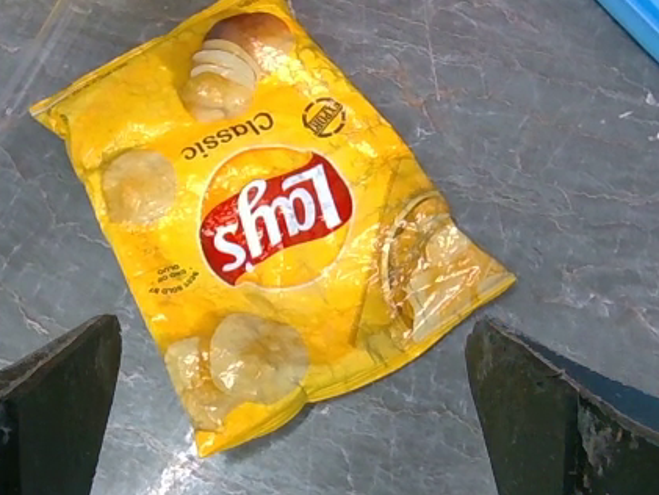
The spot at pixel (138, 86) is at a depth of 14 inches.
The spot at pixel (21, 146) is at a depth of 15 inches.
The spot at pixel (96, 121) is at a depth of 13 inches.
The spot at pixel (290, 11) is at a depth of 15 inches.
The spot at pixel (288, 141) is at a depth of 13 inches.
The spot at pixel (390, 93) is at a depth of 14 inches.
